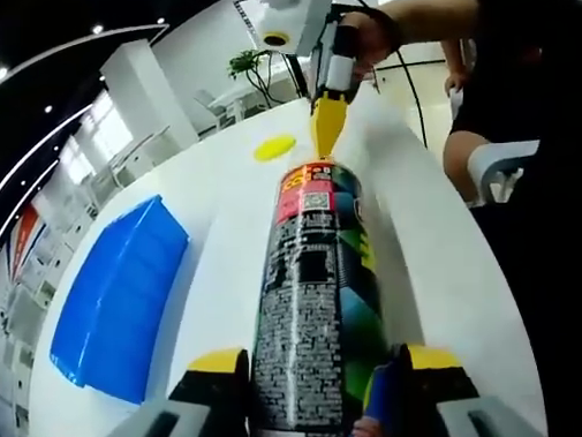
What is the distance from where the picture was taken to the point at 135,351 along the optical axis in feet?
0.557

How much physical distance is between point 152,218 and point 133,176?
9.206ft

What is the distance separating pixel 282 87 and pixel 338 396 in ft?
9.200

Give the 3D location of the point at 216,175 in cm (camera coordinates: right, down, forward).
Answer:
(-13.7, -7.8, 42.4)

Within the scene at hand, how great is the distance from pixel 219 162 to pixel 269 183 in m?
0.213

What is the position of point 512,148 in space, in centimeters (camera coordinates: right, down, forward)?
(38.5, -13.7, 28.4)

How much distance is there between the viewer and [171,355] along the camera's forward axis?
7.01 inches

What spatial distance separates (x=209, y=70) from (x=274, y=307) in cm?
494.6

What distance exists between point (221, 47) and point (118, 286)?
4.768 m

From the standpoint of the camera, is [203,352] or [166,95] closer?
[203,352]

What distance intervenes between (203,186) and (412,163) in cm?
34.0

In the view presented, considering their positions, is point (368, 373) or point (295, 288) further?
point (295, 288)

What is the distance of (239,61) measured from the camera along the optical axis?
231.1 centimetres

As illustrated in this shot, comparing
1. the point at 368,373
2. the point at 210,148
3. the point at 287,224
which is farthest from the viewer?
the point at 210,148

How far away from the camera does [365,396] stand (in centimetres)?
6.3

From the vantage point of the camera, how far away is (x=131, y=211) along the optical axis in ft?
0.916

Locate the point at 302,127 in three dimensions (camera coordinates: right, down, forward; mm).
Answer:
(18, -169, 429)

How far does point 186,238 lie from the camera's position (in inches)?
11.67

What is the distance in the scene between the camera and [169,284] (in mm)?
248

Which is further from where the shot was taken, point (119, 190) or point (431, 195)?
point (119, 190)

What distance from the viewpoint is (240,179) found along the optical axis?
0.366m

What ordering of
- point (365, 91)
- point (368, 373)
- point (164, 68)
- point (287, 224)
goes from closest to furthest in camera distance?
point (368, 373) < point (287, 224) < point (365, 91) < point (164, 68)

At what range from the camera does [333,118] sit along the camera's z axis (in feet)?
0.669
